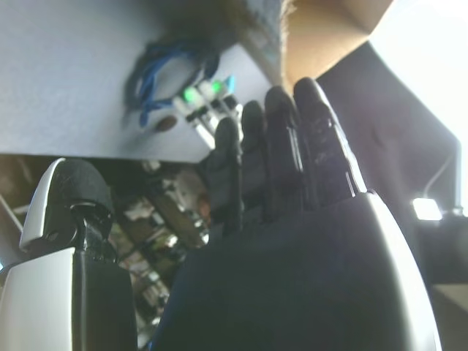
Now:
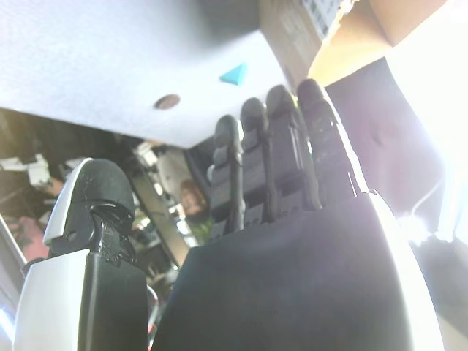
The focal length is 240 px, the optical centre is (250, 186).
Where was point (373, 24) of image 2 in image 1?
[345, 16]
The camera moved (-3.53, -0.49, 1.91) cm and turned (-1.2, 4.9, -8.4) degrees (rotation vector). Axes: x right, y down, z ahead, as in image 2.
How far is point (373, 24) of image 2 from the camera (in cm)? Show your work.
Same point in image 1: (345, 16)
Lens distortion: small
Corrected for the turn = (345, 16) rotated by (1.2, -4.9, 8.4) degrees = (347, 28)
Parallax in x = 347 − 373 = -26 px
Pixels from centre = 347 − 250 = 97 px
Depth = (focal length × move right − pixels from centre × move ahead) / parallax = (240 × (-3.53) − 97 × 1.91) / (-26) = (-847.2 − 185.27) / (-26) = -1032.47 / (-26) = 39.7 cm
